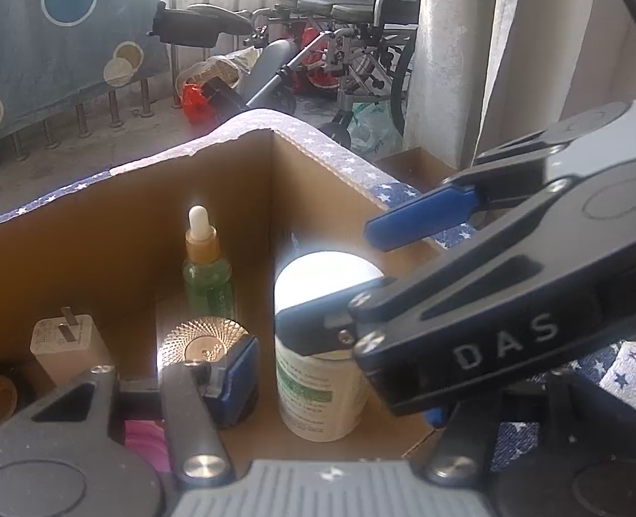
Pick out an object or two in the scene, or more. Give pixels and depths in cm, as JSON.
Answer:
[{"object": "green label", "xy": [320, 385], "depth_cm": 18.7}]

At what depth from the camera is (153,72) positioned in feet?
5.130

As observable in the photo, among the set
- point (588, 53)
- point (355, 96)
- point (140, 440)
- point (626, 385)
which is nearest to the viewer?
point (140, 440)

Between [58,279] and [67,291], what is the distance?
12 mm

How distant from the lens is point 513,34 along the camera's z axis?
79.6cm

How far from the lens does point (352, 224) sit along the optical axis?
0.252 meters

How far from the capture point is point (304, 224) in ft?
0.976

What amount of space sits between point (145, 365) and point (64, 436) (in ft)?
0.709

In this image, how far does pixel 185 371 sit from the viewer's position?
100 mm

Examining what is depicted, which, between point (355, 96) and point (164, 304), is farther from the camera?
point (355, 96)

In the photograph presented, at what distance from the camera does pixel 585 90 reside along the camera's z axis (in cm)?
97.3

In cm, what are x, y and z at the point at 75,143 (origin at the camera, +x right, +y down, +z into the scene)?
(-100.7, -46.6, 149.9)

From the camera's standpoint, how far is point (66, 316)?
8.67 inches

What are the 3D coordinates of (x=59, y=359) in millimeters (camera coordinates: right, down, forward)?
(-155, 61, 215)

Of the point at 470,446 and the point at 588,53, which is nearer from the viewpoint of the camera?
the point at 470,446

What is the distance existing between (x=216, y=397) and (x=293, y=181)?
0.209 meters

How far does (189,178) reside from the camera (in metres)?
0.263

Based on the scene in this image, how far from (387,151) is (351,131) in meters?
0.137
